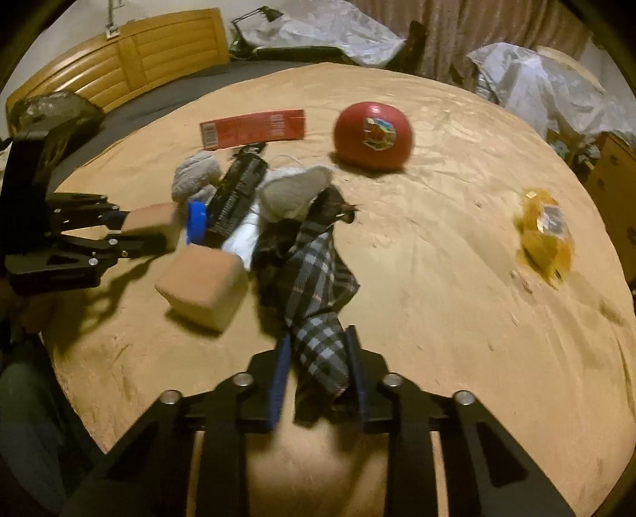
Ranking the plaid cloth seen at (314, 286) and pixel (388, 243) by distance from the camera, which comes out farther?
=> Pixel (388, 243)
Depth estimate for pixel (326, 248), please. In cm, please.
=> 11.9 cm
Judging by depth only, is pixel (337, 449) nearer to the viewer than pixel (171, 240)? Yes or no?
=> Yes
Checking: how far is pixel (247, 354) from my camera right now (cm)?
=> 12.2 cm
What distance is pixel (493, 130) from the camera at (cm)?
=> 38.9 cm
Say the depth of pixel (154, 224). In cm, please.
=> 14.9 cm
